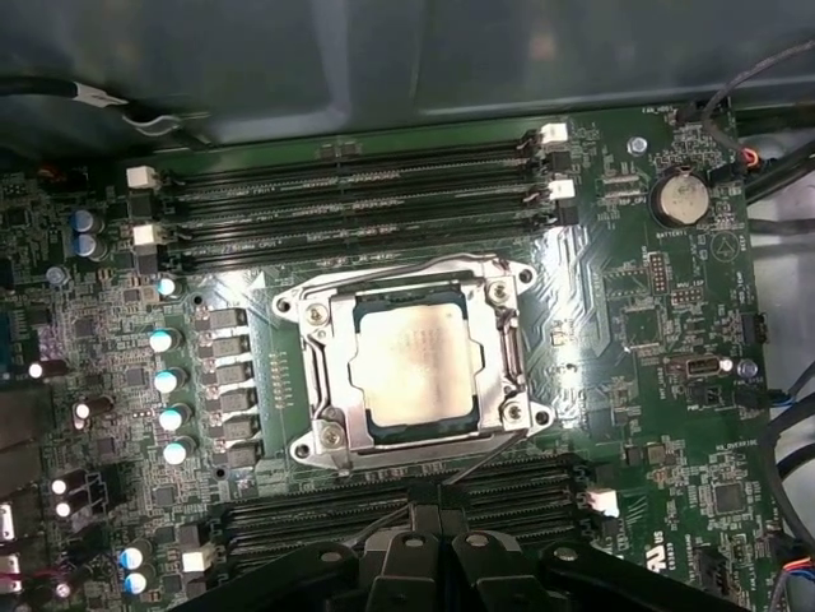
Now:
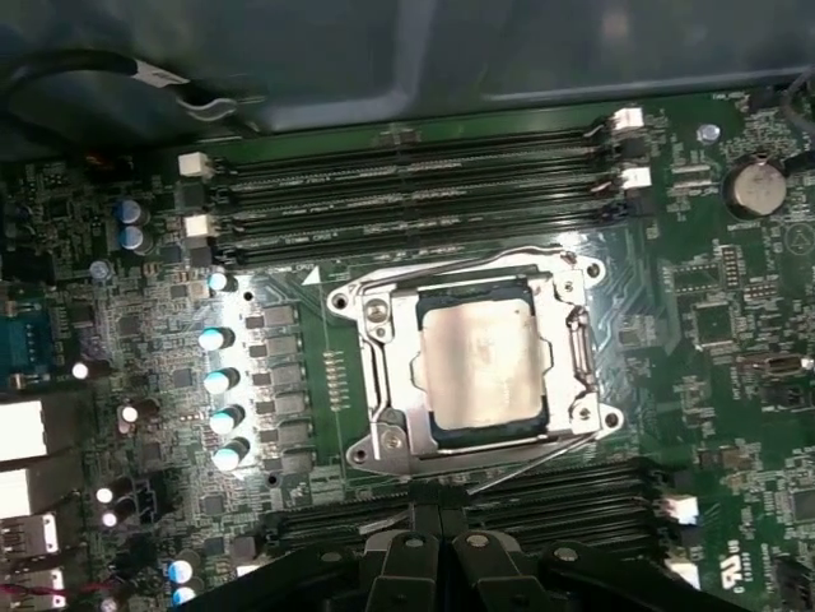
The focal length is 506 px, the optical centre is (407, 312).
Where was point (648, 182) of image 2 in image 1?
[572, 194]
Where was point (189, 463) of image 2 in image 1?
[141, 457]
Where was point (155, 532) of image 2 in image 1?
[110, 521]
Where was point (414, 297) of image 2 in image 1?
[351, 302]
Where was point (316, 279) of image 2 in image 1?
[261, 284]
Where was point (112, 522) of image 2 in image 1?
[66, 511]
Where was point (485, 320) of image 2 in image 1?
[420, 323]
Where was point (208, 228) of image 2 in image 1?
[154, 237]
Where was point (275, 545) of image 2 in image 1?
[218, 533]
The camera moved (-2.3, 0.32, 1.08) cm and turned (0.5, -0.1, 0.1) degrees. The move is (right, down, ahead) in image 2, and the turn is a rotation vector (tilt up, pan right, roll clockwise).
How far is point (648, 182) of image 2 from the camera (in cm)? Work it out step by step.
Same point in image 1: (572, 194)
Lens distortion: small
Without the rotation = (572, 194) rotated by (-0.5, 0.1, -0.1) degrees = (572, 198)
Shift in x = 572 - 648 = -76 px
Pixels from centre = 572 - 407 = 165 px
Depth = (focal length · move right - pixels from centre · move ahead) / shift = (506 · (-2.3) - 165 · 1.08) / (-76) = (-1163.8 - 178.2) / (-76) = -1342 / (-76) = 17.7 cm
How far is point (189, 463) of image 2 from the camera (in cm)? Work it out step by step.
Same point in image 1: (141, 457)
Lens distortion: small
Without the rotation = (141, 457) rotated by (-0.5, 0.1, -0.1) degrees = (142, 462)
Shift in x = 142 - 189 = -47 px
Pixels from centre = 142 - 407 = -265 px
Depth = (focal length · move right - pixels from centre · move ahead) / shift = (506 · (-2.3) - (-265) · 1.08) / (-47) = (-1163.8 - (-286.2)) / (-47) = -877.6 / (-47) = 18.7 cm
